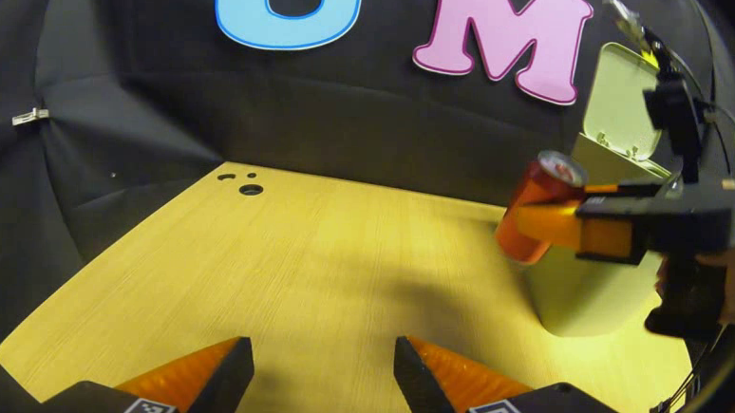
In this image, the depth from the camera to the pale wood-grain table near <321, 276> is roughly 41.9 centimetres.
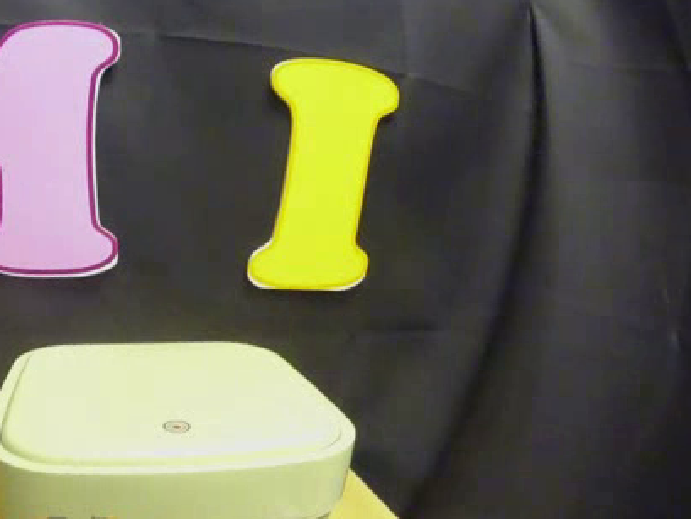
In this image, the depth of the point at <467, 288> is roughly 78.4 centimetres.
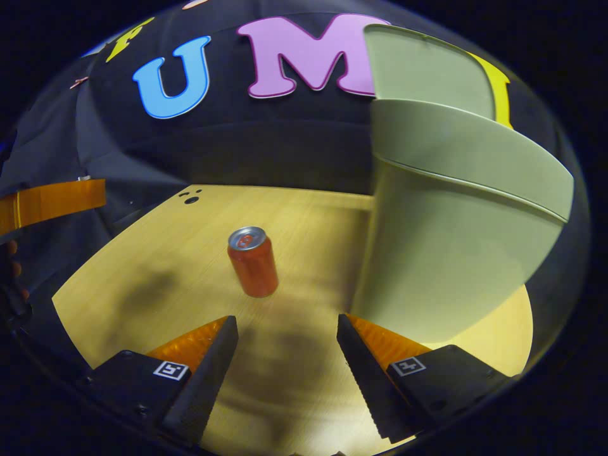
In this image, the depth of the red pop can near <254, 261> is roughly 25.6 centimetres.
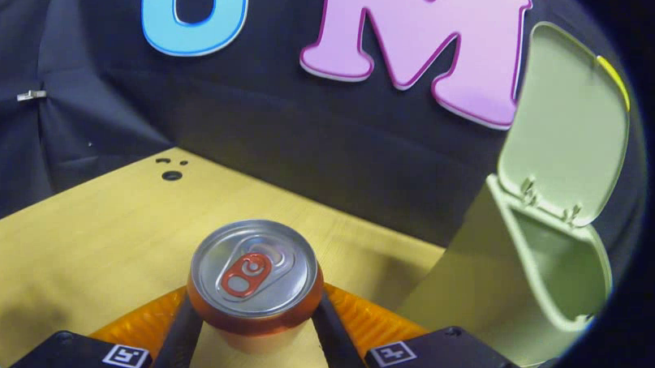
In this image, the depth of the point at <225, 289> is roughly 8.9 centimetres.
